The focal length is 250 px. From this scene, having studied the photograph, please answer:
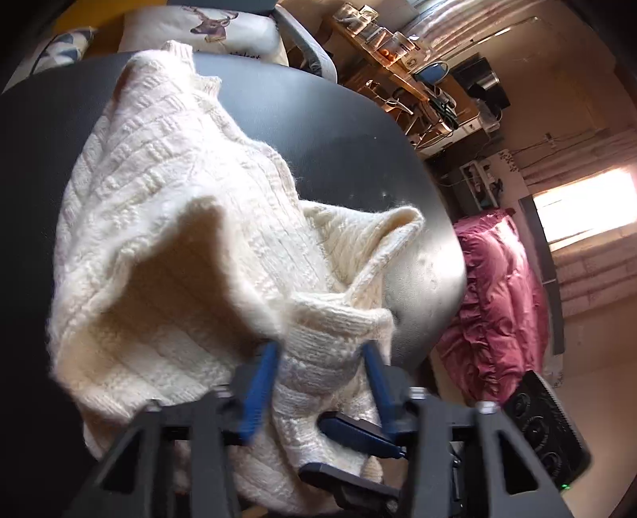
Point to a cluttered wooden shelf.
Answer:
[398, 52]

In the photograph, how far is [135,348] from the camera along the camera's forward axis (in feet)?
0.304

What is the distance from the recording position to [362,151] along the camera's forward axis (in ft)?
1.266

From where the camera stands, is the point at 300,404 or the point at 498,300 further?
the point at 498,300

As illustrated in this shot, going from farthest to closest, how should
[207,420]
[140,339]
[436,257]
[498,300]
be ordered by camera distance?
[498,300], [436,257], [140,339], [207,420]

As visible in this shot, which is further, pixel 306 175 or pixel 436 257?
pixel 436 257

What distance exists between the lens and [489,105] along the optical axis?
53.36 inches

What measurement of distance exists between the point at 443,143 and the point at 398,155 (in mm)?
1752

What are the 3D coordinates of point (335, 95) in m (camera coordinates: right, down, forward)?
(0.035, -0.378, 0.400)

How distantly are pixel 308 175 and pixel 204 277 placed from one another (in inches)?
9.08

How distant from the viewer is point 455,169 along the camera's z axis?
2.017m

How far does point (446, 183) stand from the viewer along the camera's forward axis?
6.993 ft

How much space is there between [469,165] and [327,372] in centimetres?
264.6

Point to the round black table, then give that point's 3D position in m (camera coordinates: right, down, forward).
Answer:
(339,132), at (0.036, -0.248, 0.361)

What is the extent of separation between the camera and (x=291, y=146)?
0.286 meters

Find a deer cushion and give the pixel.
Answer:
(215,31)

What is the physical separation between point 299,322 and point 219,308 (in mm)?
39

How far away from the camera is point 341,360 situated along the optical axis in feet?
0.347

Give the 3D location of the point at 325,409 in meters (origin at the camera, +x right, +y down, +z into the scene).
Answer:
(0.004, 0.068, 0.115)

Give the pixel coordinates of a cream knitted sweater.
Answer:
(159, 179)

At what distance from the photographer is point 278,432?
10.3cm
